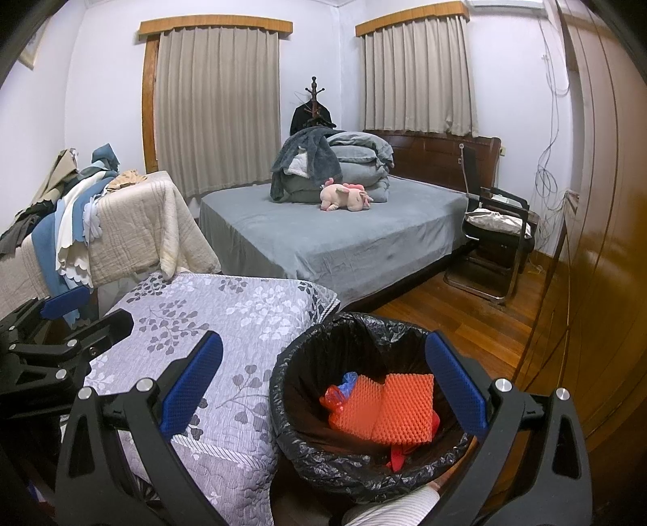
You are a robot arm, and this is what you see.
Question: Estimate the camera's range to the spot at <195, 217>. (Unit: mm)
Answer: 2554 mm

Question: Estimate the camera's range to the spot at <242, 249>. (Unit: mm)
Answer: 1260 mm

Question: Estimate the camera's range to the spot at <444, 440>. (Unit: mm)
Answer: 282 mm

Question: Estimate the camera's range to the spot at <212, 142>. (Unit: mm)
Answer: 2268 mm

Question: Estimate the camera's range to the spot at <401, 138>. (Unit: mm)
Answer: 2453 mm

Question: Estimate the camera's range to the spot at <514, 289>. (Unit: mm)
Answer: 1414 mm

